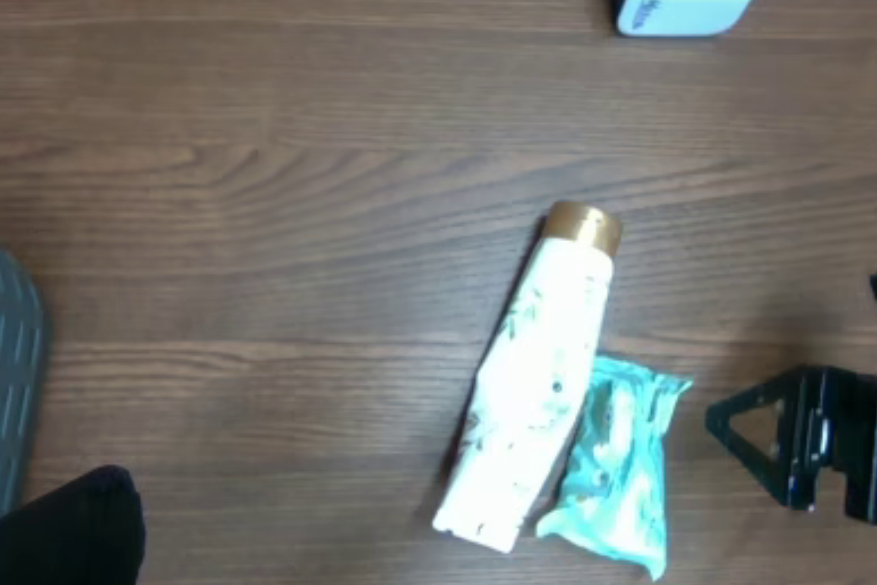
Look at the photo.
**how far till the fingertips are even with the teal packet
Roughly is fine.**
Roughly 24cm.

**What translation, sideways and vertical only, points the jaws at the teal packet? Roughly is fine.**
5cm to the right / 25cm down.

